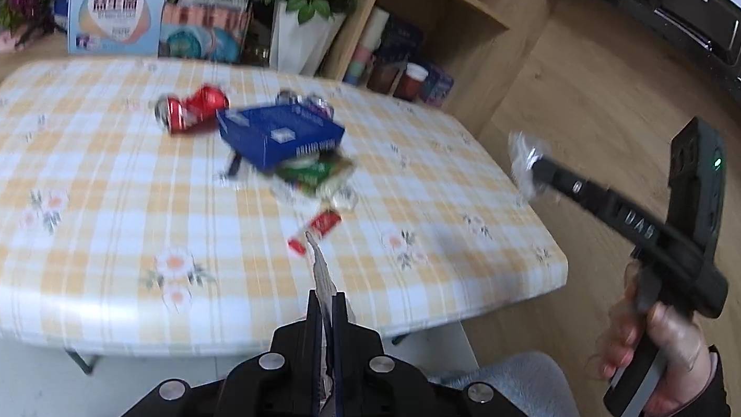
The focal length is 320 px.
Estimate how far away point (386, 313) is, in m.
0.341
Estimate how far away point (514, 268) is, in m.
0.471
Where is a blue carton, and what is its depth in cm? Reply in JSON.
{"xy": [270, 134], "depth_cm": 39.9}
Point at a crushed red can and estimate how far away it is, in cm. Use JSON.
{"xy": [177, 115], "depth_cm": 38.2}
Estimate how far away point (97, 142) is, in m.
0.353
